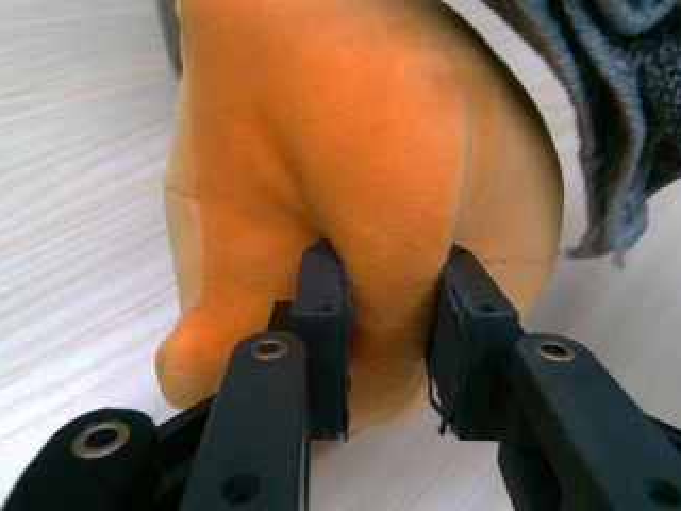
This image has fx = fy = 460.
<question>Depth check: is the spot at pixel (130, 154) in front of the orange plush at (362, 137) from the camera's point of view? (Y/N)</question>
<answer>N</answer>
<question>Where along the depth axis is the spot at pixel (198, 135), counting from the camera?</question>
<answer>approximately 95 mm</answer>
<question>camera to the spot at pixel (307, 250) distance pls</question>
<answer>approximately 101 mm</answer>
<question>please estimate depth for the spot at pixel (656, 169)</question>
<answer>approximately 132 mm</answer>
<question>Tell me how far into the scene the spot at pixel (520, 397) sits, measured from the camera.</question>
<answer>approximately 69 mm</answer>
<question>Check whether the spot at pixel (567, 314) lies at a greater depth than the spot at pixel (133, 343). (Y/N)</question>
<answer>Y</answer>
